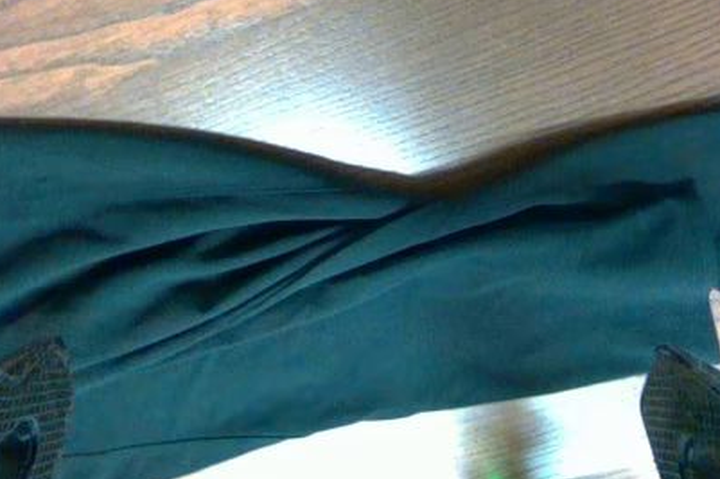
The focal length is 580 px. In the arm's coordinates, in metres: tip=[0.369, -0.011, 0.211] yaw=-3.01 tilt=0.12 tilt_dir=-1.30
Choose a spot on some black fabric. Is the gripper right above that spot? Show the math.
Black fabric: at (280, 302)
Going straight down, the gripper lands at: (366, 111)
Gap right in the picture: about -0.049 m
Gap up in the picture: about -0.110 m
Picture right, in the arm's axes = (cos(yaw), sin(yaw)) = (cos(-3.01), sin(-3.01)) = (-0.991, -0.131)
Picture up, in the arm's axes = (-sin(yaw), cos(yaw)) = (0.131, -0.991)
Move = gap right * picture right + gap up * picture up = -0.049 * (-0.991, -0.131) + (-0.110) * (0.131, -0.991) = (0.034, 0.115) m
Target = tip + move = (0.369, -0.011) + (0.034, 0.115) = (0.403, 0.104) m
Distance to move = sqrt(0.034^2 + 0.115^2) = 0.120 m
Lined up (within 0.02 m)? 0.120 >= 0.02, so no
